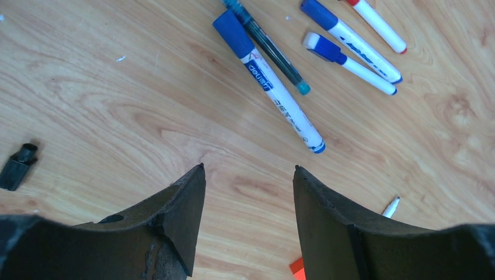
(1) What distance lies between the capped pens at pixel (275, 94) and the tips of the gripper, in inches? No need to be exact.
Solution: 3 in
